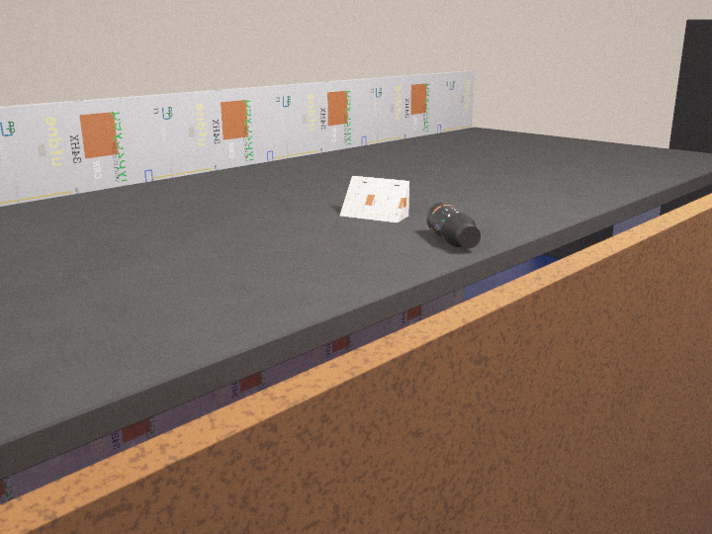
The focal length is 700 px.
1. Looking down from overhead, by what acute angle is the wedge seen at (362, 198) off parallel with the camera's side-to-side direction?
~26 deg
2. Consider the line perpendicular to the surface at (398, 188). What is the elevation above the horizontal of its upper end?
~40 deg
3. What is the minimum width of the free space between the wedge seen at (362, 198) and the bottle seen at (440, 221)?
~7.3 cm
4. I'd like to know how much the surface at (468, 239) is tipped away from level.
~90 deg
